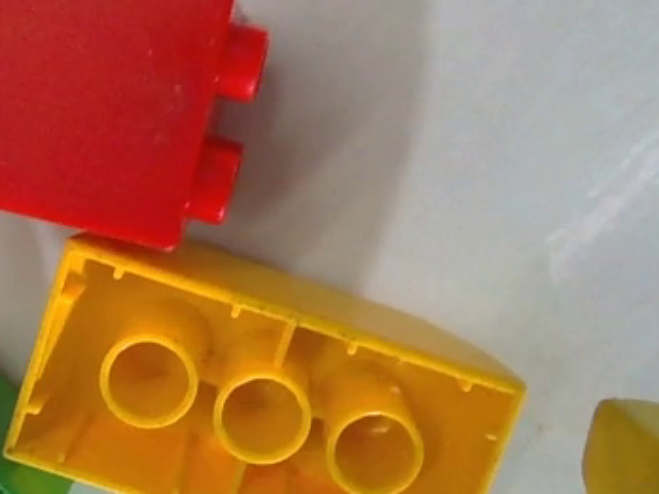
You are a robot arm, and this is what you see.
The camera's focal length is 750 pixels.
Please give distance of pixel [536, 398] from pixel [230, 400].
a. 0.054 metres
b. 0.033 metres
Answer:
a. 0.054 metres
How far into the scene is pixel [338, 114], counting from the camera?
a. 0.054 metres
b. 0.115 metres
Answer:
b. 0.115 metres
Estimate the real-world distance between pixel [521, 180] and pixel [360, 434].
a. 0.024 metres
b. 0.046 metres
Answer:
b. 0.046 metres
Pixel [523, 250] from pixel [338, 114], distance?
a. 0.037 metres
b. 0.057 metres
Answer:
a. 0.037 metres
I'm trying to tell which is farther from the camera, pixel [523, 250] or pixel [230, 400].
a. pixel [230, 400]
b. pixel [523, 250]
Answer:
b. pixel [523, 250]
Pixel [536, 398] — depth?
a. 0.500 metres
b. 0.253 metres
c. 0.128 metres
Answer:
c. 0.128 metres
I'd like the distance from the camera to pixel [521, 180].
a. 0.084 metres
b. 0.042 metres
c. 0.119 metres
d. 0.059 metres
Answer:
c. 0.119 metres
